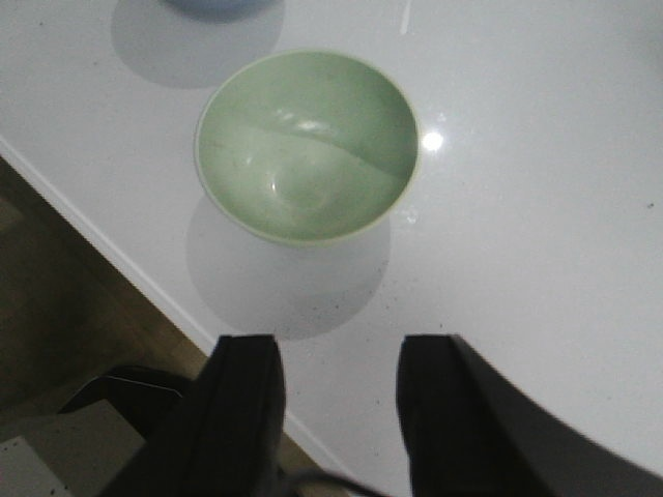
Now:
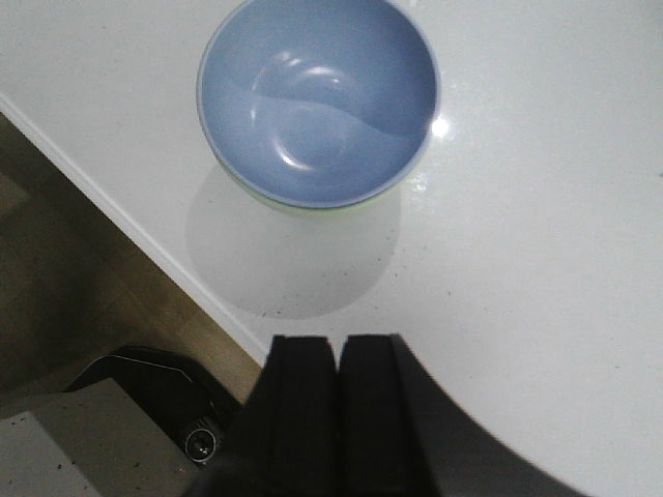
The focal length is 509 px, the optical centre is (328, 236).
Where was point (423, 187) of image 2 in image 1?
[413, 219]
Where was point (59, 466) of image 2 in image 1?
[52, 491]
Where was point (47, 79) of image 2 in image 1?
[42, 112]
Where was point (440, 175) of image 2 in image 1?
[430, 207]
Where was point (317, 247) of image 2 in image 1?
[309, 280]
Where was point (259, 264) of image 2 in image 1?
[252, 297]
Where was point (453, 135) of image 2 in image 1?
[442, 167]
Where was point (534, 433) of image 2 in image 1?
hidden
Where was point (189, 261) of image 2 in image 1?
[182, 294]
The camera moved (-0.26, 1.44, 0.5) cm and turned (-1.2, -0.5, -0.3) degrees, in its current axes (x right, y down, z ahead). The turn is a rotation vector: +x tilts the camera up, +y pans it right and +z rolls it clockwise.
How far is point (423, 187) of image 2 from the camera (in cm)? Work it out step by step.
In image 1: (413, 219)
Lens distortion: small
Without the rotation = (413, 219) rotated by (1.2, 0.5, 0.3) degrees = (418, 209)
Shift in y = 209 - 187 = 22 px
Pixels from centre = 209 - 236 = -27 px
Depth = (focal length · move down - pixels from centre · move ahead) / shift = (509 · 1.44 - (-27) · 0.5) / 22 = (732.96 - (-13.5)) / 22 = 746.46 / 22 = 33.9 cm
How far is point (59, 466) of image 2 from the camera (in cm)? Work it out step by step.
In image 1: (52, 491)
Lens distortion: small
Without the rotation = (52, 491) rotated by (1.2, 0.5, 0.3) degrees = (59, 475)
Shift in y = 475 - 466 = 9 px, too small to triangulate
Depth by eye ≈ 59.8 cm
